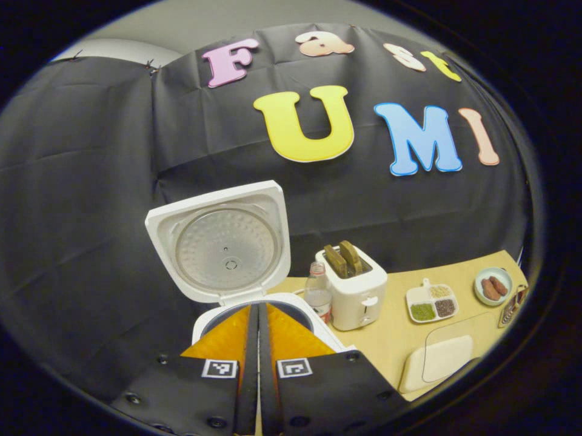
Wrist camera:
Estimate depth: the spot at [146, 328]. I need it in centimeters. 49.7 centimeters, roughly.
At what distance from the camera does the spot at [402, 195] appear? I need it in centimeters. It's about 64.1 centimeters away.
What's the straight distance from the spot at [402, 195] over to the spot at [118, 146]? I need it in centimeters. 118.2 centimeters
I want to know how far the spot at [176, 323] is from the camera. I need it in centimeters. 65.6 centimeters from the camera.
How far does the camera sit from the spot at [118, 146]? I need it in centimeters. 52.6 centimeters, roughly.
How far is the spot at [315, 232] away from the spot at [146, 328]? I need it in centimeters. That's roughly 84.8 centimeters.
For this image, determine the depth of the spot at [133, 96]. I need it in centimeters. About 55.3 centimeters.
